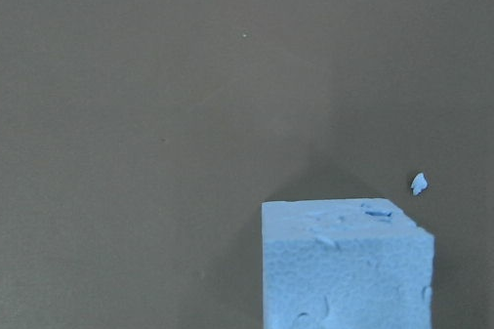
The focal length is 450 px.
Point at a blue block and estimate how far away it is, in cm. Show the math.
Pixel: (349, 263)
Opposite edges: (264, 265), (432, 265)
Size in the image = 432 − 264 = 168 px
True size ≈ 5.8 cm
Depth = focal length × true size / size in the image = 450 × 5.8 / 168 = 15.5 cm
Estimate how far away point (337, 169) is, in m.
0.218
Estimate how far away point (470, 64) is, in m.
0.219
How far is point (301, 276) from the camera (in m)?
0.155
